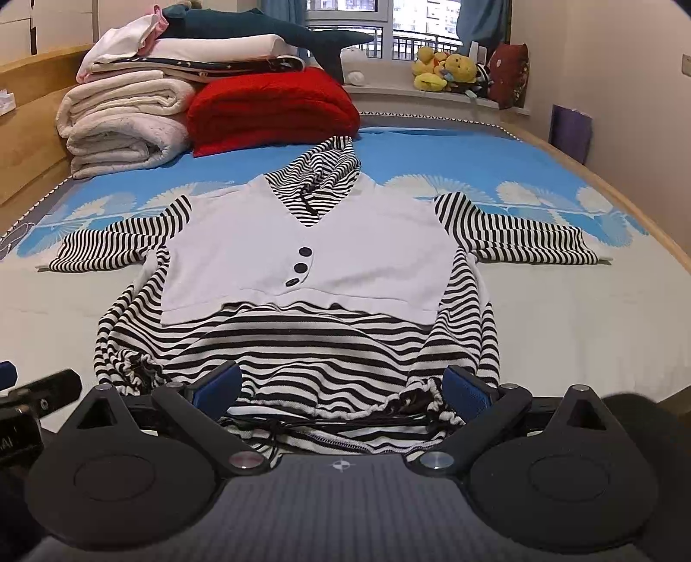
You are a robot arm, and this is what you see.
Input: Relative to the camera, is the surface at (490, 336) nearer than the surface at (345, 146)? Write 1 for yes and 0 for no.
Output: 1
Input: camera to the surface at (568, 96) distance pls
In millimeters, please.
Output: 1041 mm
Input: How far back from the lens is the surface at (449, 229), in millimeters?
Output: 553 mm
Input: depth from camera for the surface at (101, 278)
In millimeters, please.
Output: 470 mm
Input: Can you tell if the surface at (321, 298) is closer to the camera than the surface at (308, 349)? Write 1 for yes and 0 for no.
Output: 0
